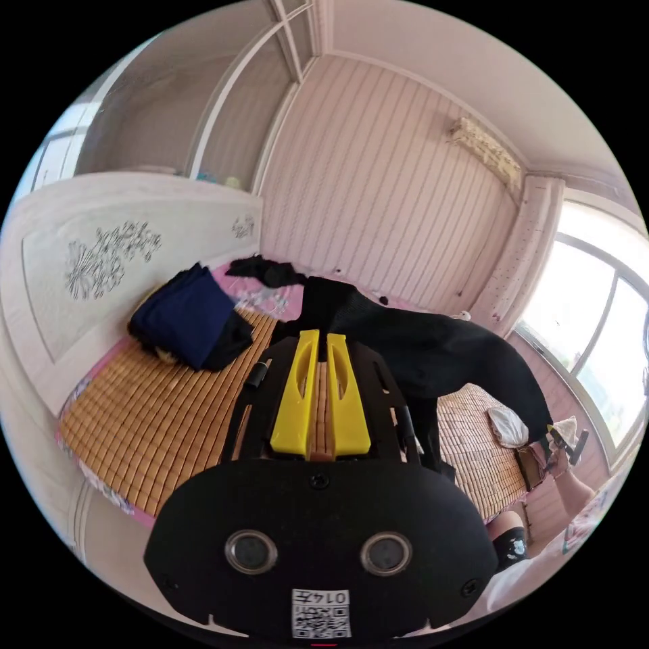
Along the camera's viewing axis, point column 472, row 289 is 186 cm out.
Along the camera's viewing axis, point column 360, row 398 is 8 cm out.
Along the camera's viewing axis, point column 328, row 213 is 155 cm out.
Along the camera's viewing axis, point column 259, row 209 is 141 cm out.
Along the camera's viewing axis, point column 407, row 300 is 198 cm out.
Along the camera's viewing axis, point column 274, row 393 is 8 cm out.
